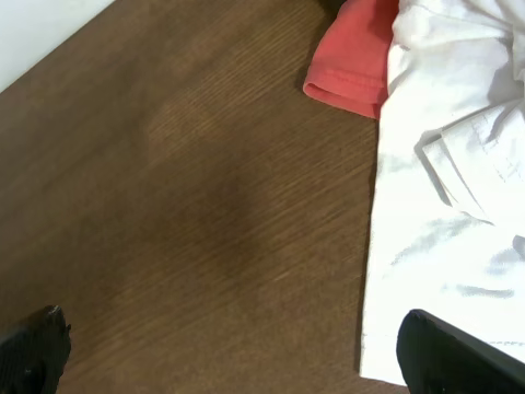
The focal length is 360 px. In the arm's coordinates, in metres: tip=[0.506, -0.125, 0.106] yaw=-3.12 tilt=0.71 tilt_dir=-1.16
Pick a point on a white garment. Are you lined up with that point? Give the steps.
White garment: pixel (478, 258)
Where the gripper would land, going straight down: (296, 299)
Offset right in the picture ≈ 0.089 m
Offset up in the picture ≈ 0.021 m
Picture right, in the arm's axes = (cos(yaw), sin(yaw)) = (cos(-3.12), sin(-3.12)) = (-1.000, -0.022)
Picture up, in the arm's axes = (-sin(yaw), cos(yaw)) = (0.022, -1.000)
Move = offset right × picture right + offset up × picture up = 0.089 × (-1.000, -0.022) + 0.021 × (0.022, -1.000) = (-0.089, -0.023) m
New position = tip + move = (0.506, -0.125) + (-0.089, -0.023) = (0.417, -0.148) m
Length of the move = √((-0.089)² + (-0.023)²) = 0.092 m
Lined up (within 0.02 m)? 0.092 ≥ 0.02, so no
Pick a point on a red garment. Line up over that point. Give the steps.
Red garment: pixel (347, 76)
Where the gripper would land, going straight down: (296, 299)
Offset right in the picture ≈ 0.036 m
Offset up in the picture ≈ 0.124 m
Picture right, in the arm's axes = (cos(yaw), sin(yaw)) = (cos(-3.12), sin(-3.12)) = (-1.000, -0.022)
Picture up, in the arm's axes = (-sin(yaw), cos(yaw)) = (0.022, -1.000)
Move = offset right × picture right + offset up × picture up = 0.036 × (-1.000, -0.022) + 0.124 × (0.022, -1.000) = (-0.033, -0.125) m
New position = tip + move = (0.506, -0.125) + (-0.033, -0.125) = (0.473, -0.250) m
Length of the move = √((-0.033)² + (-0.125)²) = 0.129 m
Lined up to begin with (within 0.02 m)? 0.129 ≥ 0.02, so no
